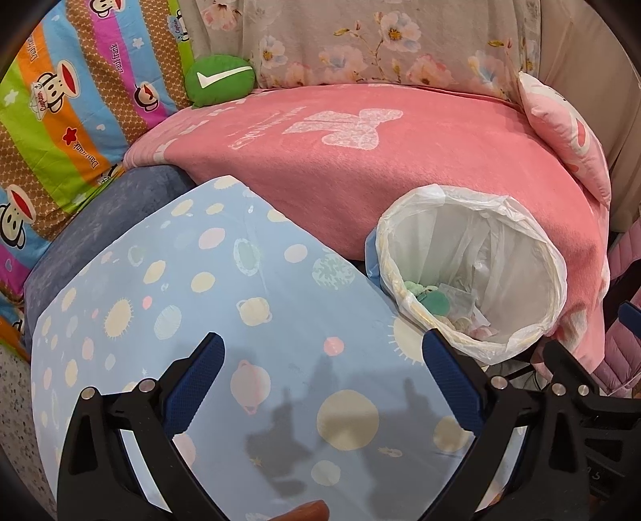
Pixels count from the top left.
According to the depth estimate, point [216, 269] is 11.8 inches from the camera.
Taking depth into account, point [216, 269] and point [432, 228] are 12.5 inches apart.
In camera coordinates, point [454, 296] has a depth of 13.8 inches.
